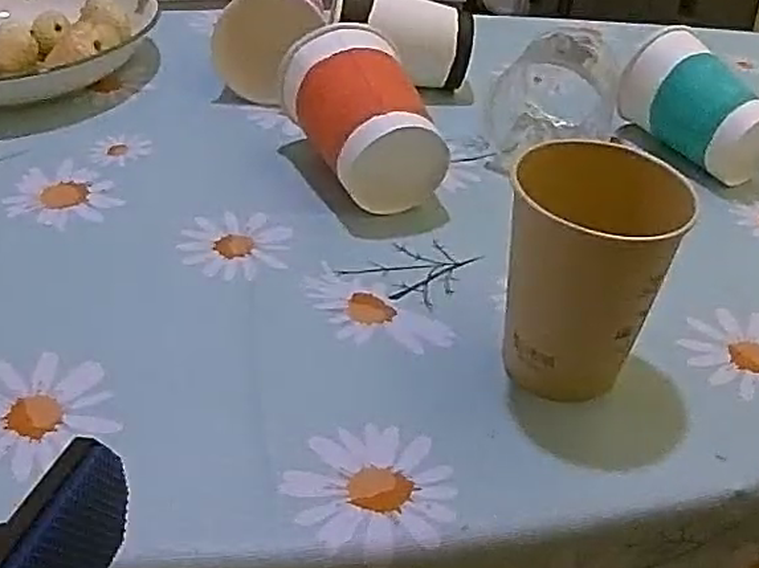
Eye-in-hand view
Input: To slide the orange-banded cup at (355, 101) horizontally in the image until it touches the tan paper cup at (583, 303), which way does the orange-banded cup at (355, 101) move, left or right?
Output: Right.
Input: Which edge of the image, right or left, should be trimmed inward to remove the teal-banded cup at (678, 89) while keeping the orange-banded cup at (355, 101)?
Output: Right.
